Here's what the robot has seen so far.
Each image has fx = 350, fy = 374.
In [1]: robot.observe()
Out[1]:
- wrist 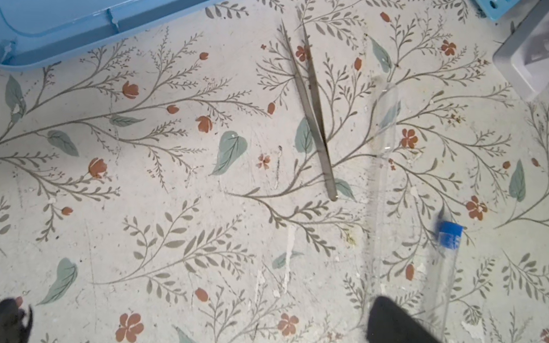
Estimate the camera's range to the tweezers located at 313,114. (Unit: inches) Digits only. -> 10.5
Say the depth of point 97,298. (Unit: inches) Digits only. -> 8.2
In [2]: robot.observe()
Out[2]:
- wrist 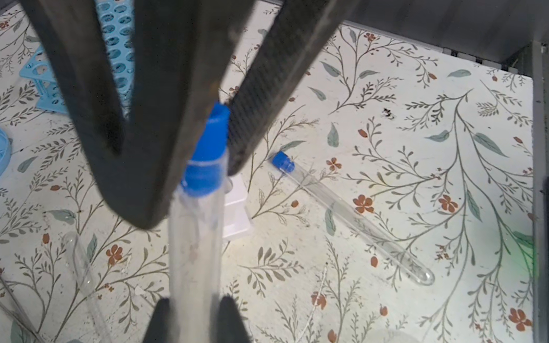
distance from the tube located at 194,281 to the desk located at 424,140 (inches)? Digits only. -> 15.0
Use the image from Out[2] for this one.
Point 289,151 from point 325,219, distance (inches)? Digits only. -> 3.0
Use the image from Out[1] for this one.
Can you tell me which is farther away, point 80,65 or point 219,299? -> point 219,299
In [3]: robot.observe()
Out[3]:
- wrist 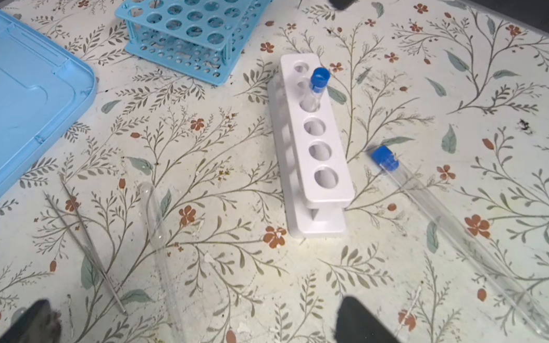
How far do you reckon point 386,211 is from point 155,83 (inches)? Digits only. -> 10.0
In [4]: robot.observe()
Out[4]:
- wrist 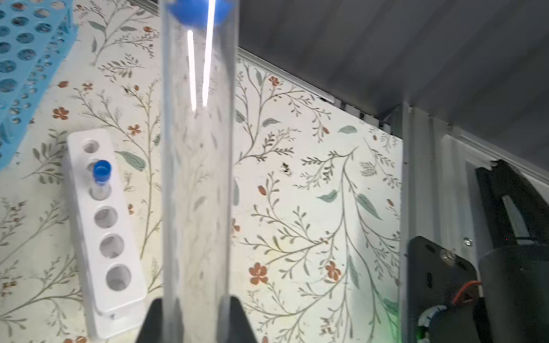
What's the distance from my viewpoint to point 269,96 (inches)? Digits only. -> 18.2
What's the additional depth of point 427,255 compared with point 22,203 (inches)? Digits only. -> 5.9
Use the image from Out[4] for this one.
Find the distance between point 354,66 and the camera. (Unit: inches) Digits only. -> 21.6
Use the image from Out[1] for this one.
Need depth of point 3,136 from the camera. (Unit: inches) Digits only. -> 7.3
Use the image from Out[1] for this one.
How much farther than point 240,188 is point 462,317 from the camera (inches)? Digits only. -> 2.7
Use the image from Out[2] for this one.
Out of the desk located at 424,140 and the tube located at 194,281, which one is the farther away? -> desk
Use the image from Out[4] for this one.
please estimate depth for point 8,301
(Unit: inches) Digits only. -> 9.6
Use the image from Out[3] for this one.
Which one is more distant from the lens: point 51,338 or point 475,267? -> point 475,267
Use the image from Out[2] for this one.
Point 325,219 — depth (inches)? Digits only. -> 14.0
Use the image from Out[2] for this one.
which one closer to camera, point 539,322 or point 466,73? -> point 539,322
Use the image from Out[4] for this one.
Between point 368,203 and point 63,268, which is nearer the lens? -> point 63,268
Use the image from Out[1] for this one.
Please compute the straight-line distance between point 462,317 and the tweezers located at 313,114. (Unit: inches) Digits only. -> 7.2
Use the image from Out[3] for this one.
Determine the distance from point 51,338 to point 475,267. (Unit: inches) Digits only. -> 12.2
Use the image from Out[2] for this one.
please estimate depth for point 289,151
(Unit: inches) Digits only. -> 15.3
